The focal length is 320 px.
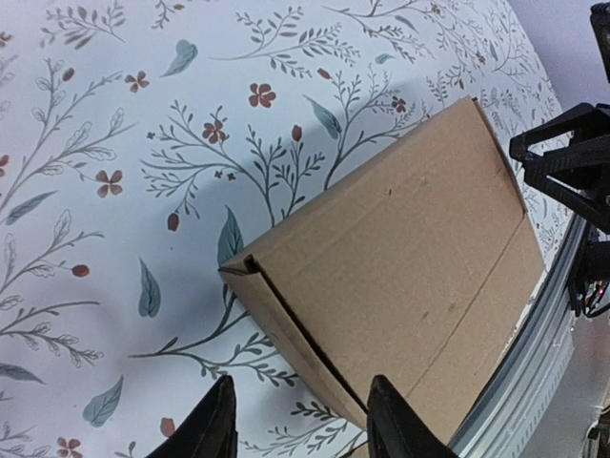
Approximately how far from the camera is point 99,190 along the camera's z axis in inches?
5.08

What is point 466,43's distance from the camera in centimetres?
28.5

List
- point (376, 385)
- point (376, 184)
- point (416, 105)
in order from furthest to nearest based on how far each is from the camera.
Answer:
point (416, 105)
point (376, 184)
point (376, 385)

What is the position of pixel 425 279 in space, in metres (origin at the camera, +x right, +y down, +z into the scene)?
(0.056, 0.025, 0.139)

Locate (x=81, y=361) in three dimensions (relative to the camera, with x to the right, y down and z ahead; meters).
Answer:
(-0.100, 0.062, 0.115)

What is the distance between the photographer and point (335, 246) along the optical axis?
0.391 ft

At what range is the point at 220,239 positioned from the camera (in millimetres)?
152

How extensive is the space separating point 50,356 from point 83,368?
17mm

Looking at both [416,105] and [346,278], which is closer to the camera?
[346,278]

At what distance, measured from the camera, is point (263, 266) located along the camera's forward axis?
106 mm

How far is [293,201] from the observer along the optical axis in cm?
17.1

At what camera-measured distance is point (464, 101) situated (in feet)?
0.58

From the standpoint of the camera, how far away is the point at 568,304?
13.30 inches

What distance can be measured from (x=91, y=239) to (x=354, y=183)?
11.8 cm

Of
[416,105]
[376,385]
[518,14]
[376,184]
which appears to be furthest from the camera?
[518,14]

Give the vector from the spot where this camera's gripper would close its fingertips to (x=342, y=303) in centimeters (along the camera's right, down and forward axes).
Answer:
(1.5, -2.3, 2.5)

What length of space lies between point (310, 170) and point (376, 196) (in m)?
0.06

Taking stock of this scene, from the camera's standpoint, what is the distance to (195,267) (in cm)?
14.5

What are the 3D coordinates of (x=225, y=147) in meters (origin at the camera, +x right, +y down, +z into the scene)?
(-0.039, -0.039, 0.158)

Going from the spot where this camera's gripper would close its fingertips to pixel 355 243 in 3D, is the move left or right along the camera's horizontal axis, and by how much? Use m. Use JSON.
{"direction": "right", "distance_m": 0.020}

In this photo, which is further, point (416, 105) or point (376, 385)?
point (416, 105)

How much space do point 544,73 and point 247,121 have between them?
54.6 centimetres

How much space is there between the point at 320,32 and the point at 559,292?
0.41 metres

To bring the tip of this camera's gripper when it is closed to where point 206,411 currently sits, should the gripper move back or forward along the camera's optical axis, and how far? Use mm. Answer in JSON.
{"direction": "back", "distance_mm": 23}

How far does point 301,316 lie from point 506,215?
0.15 meters

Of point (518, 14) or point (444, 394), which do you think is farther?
point (518, 14)

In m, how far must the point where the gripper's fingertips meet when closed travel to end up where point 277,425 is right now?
0.08
